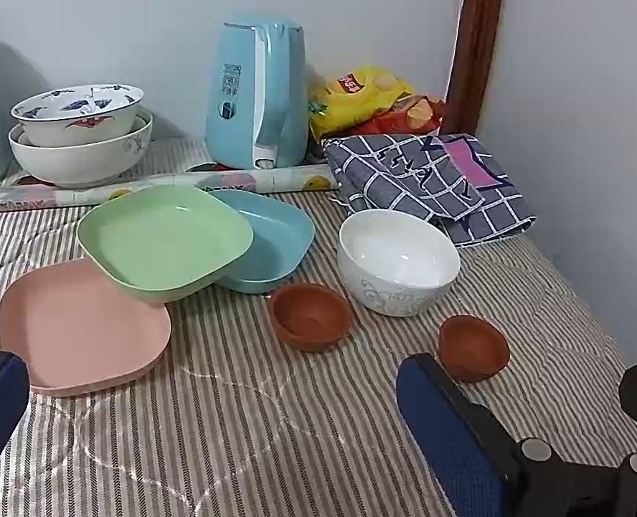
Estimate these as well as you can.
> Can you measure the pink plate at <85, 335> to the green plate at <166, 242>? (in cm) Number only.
12.0
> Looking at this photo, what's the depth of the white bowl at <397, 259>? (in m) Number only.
0.468
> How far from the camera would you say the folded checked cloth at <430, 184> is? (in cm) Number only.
58.0
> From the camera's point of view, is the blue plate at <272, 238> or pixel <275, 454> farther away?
blue plate at <272, 238>
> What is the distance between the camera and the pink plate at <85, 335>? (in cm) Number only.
33.3
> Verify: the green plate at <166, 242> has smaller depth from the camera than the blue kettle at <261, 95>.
yes
